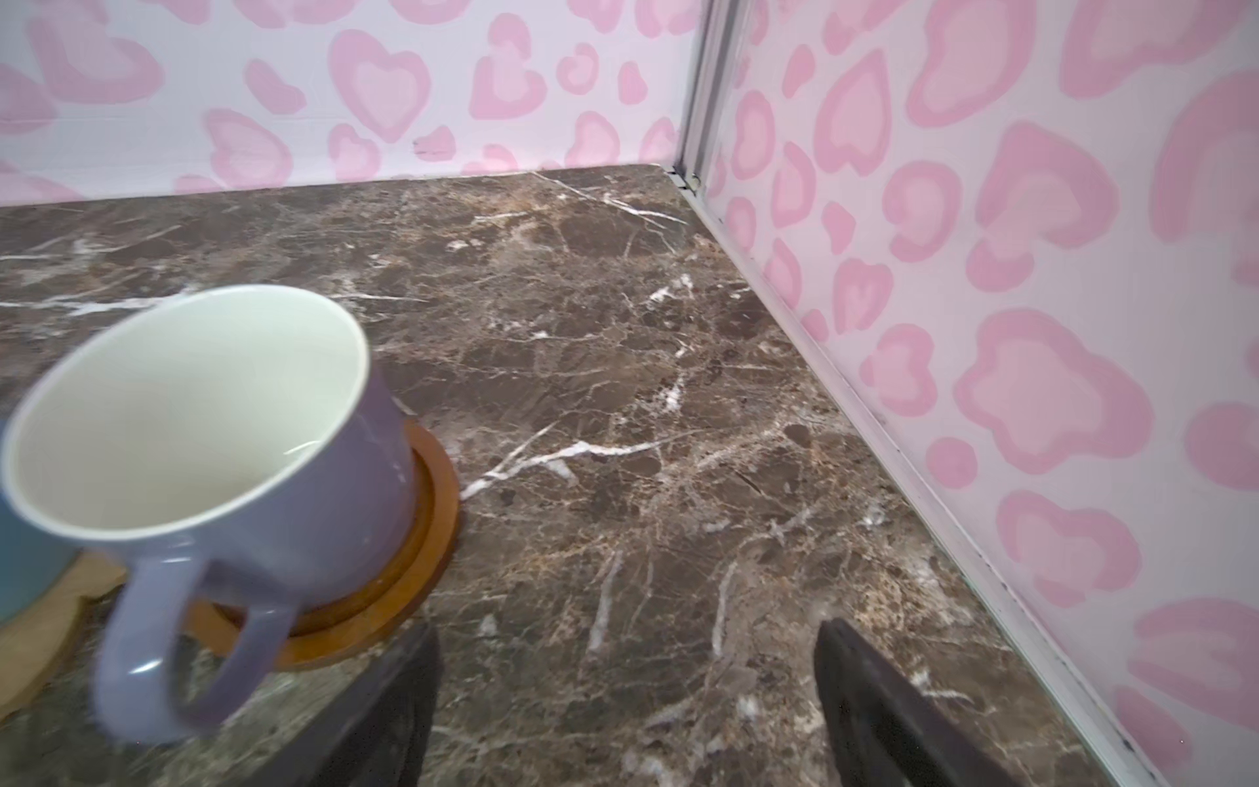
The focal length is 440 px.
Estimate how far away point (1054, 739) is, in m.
0.186
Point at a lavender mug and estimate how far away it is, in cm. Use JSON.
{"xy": [203, 449], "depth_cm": 17.1}
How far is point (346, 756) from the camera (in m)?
0.064
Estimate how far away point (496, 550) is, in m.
0.206
